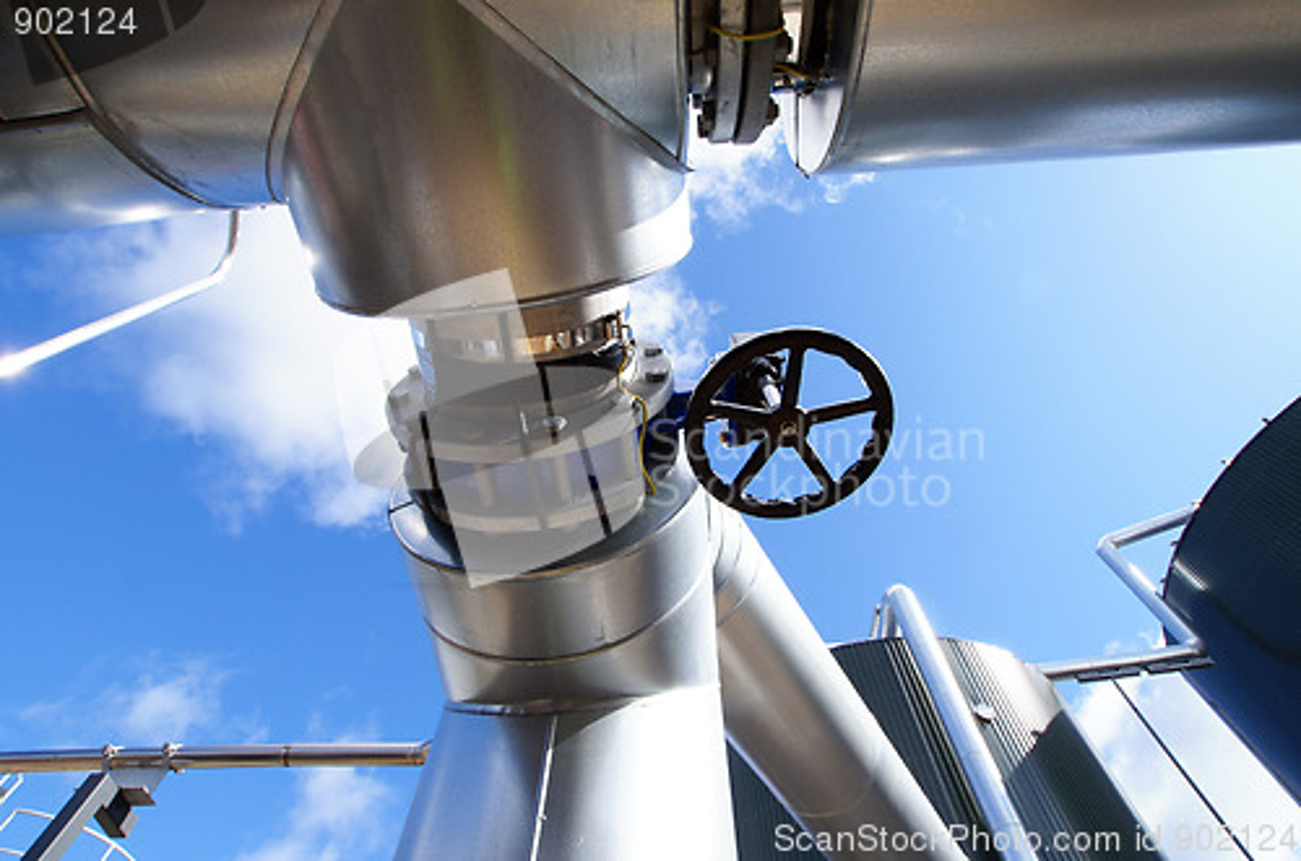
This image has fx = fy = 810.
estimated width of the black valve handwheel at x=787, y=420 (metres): 0.290
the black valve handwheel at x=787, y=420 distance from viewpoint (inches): 44.4
